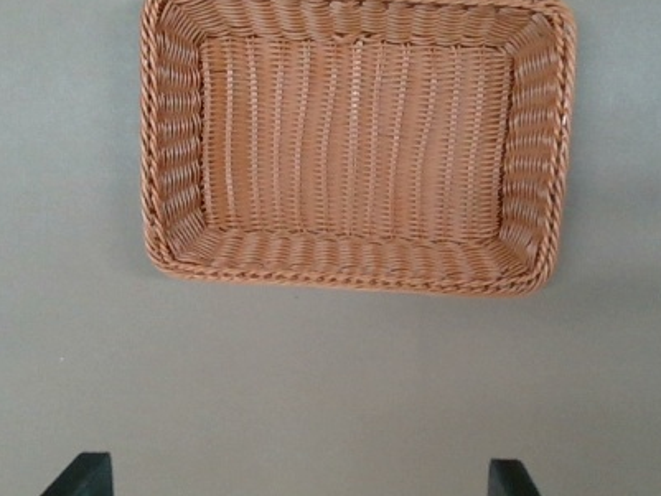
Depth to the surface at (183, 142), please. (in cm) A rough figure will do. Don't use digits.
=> fifty-six centimetres
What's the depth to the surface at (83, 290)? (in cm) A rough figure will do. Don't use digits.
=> sixty-one centimetres
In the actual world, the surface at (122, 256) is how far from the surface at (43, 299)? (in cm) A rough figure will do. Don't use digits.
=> nine centimetres
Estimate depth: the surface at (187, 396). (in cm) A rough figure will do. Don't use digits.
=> sixty-two centimetres
